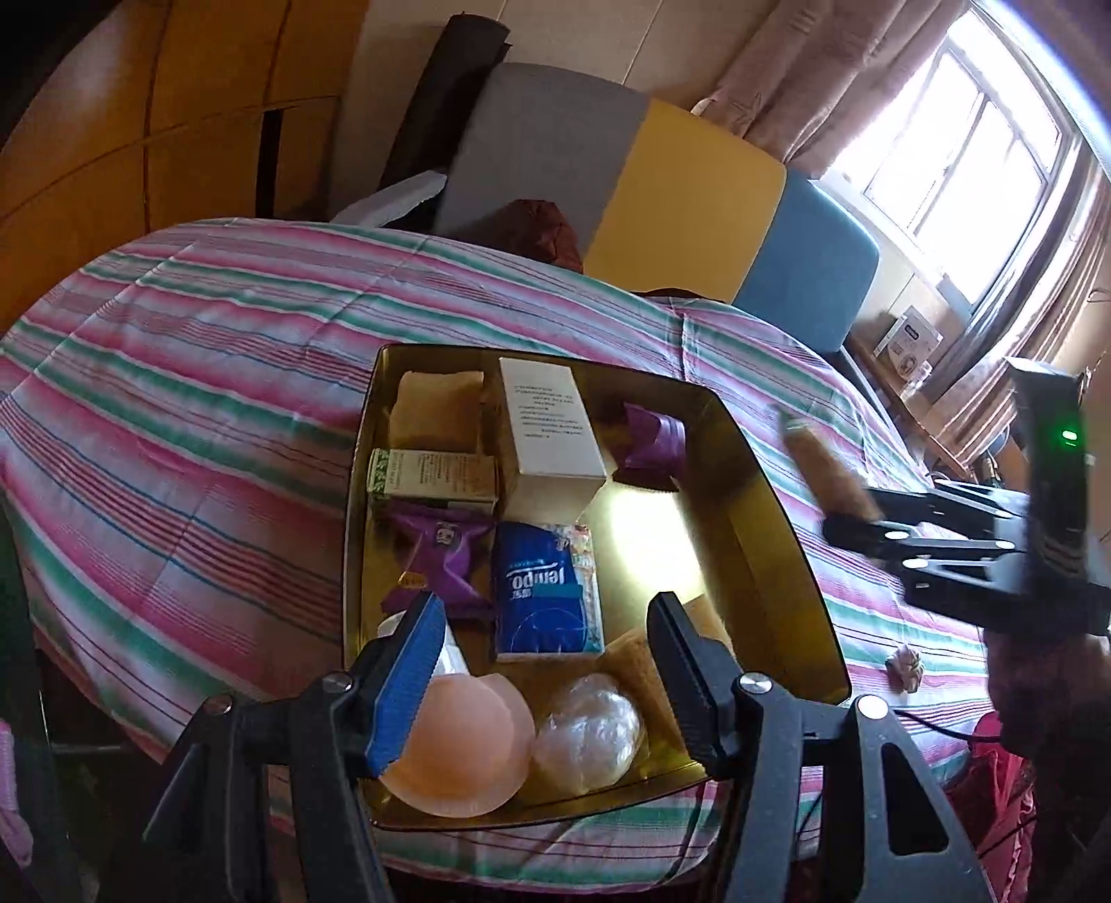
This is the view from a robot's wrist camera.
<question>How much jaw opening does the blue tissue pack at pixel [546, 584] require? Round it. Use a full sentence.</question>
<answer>The true width of the blue tissue pack at pixel [546, 584] is 0.05 m.</answer>
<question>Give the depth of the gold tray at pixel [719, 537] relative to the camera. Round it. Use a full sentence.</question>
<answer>Judging by eye, the gold tray at pixel [719, 537] is 0.31 m from the camera.</answer>
